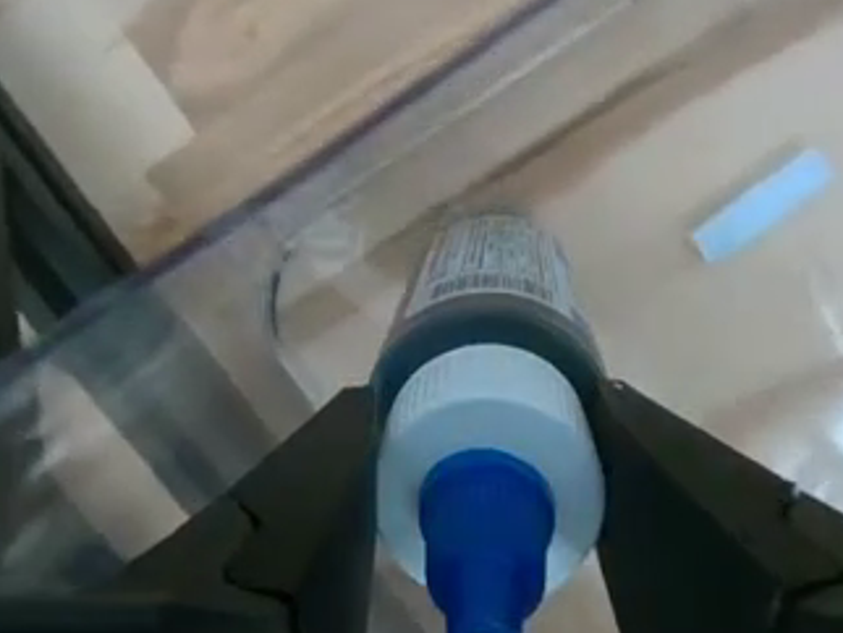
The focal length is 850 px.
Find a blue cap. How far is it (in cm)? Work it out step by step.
Location: (485, 498)
Edge pixels: (428, 563), (545, 563)
Apparent span = 545 − 428 = 117 px
True span ≈ 1.2 cm
Distance = focal length × true span ÷ apparent span = 850 × 1.2 ÷ 117 = 8.7 cm
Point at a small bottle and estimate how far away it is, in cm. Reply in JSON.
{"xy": [490, 367], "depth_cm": 9.7}
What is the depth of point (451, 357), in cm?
10.0
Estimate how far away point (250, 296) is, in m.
0.205
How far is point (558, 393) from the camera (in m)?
0.097
